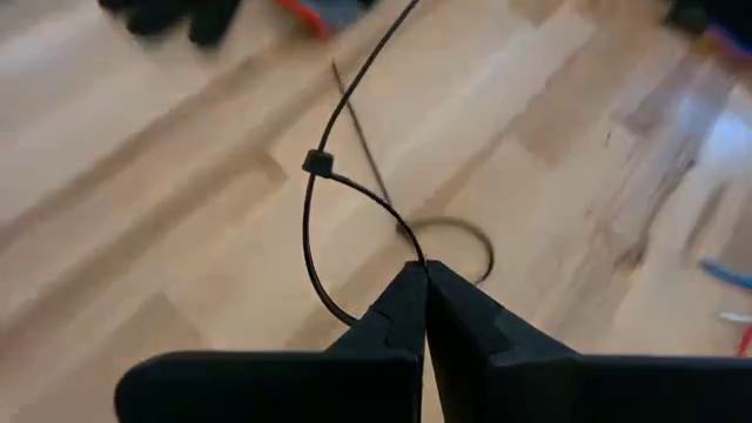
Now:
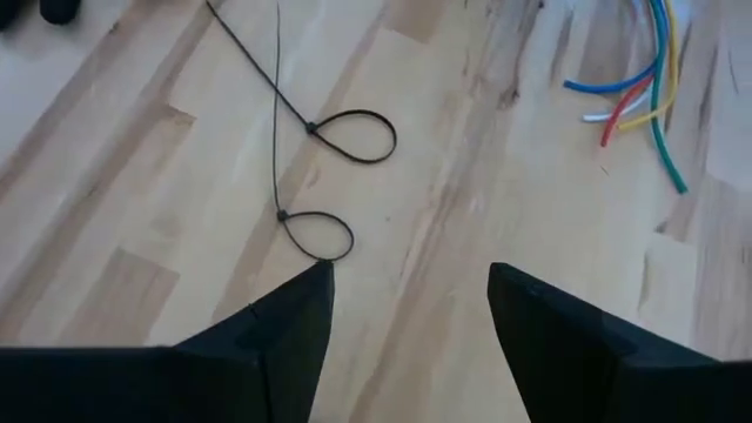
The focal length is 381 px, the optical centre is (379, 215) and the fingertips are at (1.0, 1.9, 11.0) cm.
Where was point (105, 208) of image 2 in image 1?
[164, 244]
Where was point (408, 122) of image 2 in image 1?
[513, 252]
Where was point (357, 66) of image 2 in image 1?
[469, 176]
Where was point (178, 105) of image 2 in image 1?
[277, 157]
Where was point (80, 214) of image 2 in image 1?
[137, 243]
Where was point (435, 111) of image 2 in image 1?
[544, 247]
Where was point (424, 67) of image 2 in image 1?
[544, 195]
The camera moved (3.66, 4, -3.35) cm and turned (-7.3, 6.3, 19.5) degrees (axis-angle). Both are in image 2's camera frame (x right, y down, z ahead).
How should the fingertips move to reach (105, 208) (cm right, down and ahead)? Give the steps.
In image 1: (164, 244)
Lens distortion: small
Without the rotation = (164, 244) rotated by (7.3, -6.3, -19.5) degrees = (125, 278)
Parallax in y = 278 - 208 = 70 px
Pixels from centre = 278 - 215 = 63 px
Depth = (focal length × move down - pixels from centre × move ahead) / parallax = (381 × 4 - 63 × (-3.35)) / 70 = (1524 - (-211.05)) / 70 = 1735.05 / 70 = 24.8 cm
Right of the camera ≈ -18.1 cm
Down from the camera ≈ -0.4 cm
Offset = (right, down, depth) - fingertips = (-18.1, -0.4, 24.8) - (1.0, 1.9, 11.0) = (-19.1, -2.3, 13.8) cm
Is that point where the fingertips would close? no
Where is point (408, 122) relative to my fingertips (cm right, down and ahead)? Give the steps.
In image 1: (513, 252)
Lens distortion: small
Without the rotation = (513, 252) rotated by (7.3, -6.3, -19.5) degrees = (465, 165)
Parallax in x = 465 - 408 = 57 px
Pixels from centre = 465 - 379 = 86 px
Depth = (focal length × move right - pixels from centre × move ahead) / parallax = (381 × 3.66 - 86 × (-3.35)) / 57 = (1394.46 - (-288.1)) / 57 = 1682.56 / 57 = 29.5 cm
Right of the camera = (x - centre x) × depth / focal length = (408 - 379) × 29.5 / 381 = 2.2 cm
Down from the camera = (y - centre y) × depth / focal length = (122 - 215) × 29.5 / 381 = -7.2 cm
Offset = (right, down, depth) - fingertips = (2.2, -7.2, 29.5) - (1.0, 1.9, 11.0) = (1.2, -9.1, 18.5) cm
Is that point where the fingertips would close? no
